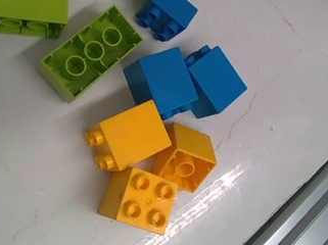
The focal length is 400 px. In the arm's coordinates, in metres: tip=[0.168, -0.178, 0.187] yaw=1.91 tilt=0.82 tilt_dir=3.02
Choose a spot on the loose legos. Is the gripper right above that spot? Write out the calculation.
Loose legos: at (135, 132)
Going straight down, the gripper lands at: (51, 206)
Offset right in the picture ≈ 0.043 m
Offset up in the picture ≈ 0.043 m
Picture right, in the arm's axes = (cos(yaw), sin(yaw)) = (cos(1.91), sin(1.91)) = (-0.333, 0.943)
Picture up, in the arm's axes = (-sin(yaw), cos(yaw)) = (-0.943, -0.333)
Move = offset right × picture right + offset up × picture up = 0.043 × (-0.333, 0.943) + 0.043 × (-0.943, -0.333) = (-0.055, 0.026) m
Target = tip + move = (0.168, -0.178) + (-0.055, 0.026) = (0.113, -0.152) m
Distance to move = √((-0.055)² + 0.026²) = 0.061 m
Lined up (within 0.02 m)? 0.061 ≥ 0.02, so no
